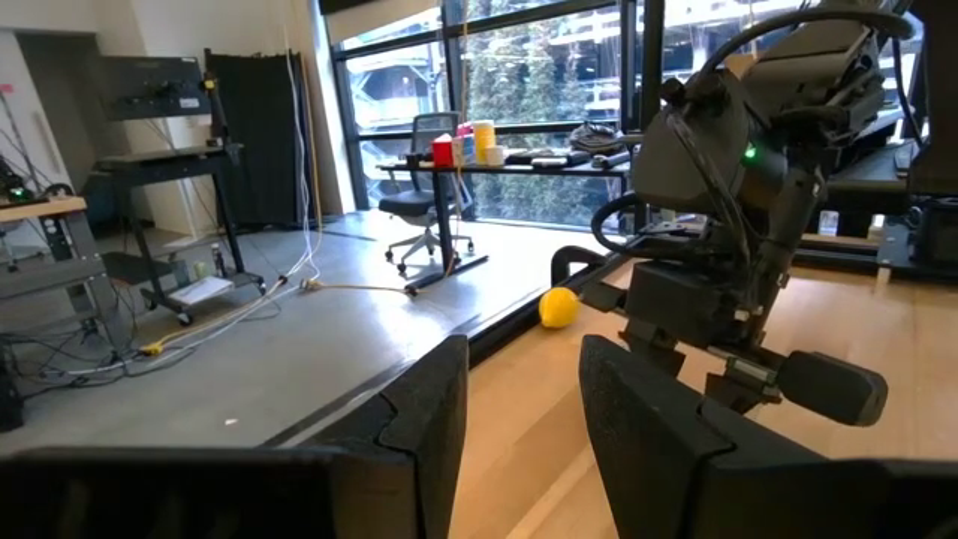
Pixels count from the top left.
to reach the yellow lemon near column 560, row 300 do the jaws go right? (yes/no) yes
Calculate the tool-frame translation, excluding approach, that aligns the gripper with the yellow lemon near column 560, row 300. right 7.2 cm and down 14.9 cm
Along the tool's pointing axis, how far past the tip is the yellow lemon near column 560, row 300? about 38.8 cm
